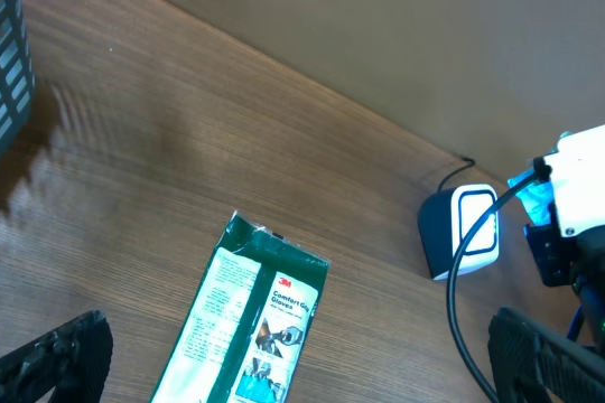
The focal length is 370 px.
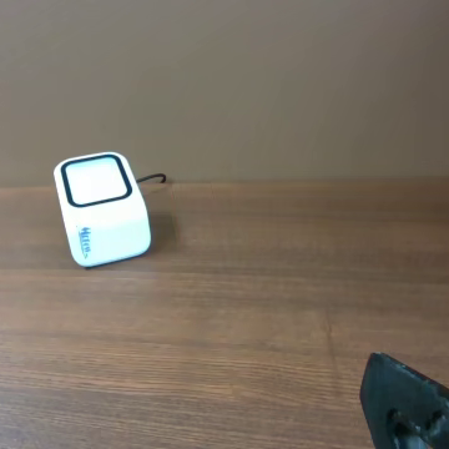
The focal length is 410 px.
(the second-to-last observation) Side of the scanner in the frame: right.
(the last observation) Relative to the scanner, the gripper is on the right.
